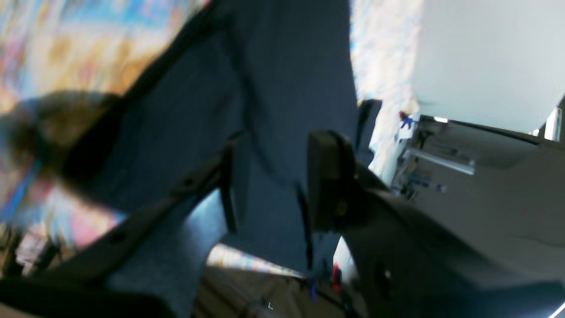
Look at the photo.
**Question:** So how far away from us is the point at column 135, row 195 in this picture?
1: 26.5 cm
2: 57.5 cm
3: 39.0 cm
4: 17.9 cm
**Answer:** 4

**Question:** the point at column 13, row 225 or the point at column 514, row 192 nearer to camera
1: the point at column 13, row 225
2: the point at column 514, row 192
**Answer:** 1

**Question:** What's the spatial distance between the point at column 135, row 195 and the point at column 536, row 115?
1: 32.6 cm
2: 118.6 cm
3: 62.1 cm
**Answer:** 2

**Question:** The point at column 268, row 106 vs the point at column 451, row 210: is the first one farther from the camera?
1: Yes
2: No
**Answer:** 2

